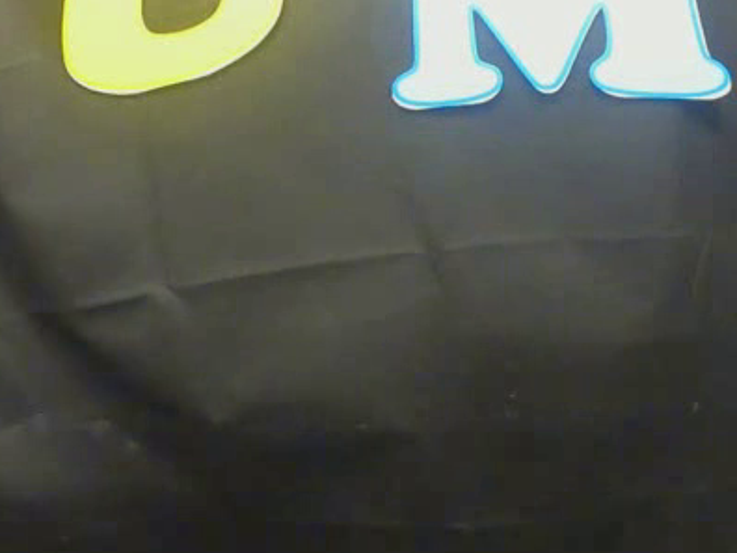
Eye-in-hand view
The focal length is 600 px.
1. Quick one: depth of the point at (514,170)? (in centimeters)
62 cm
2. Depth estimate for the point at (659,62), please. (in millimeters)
571 mm
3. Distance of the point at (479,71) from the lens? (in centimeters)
61 cm
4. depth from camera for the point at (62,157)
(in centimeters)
67 cm
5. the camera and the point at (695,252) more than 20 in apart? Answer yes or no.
yes
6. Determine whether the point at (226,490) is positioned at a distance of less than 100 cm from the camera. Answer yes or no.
yes
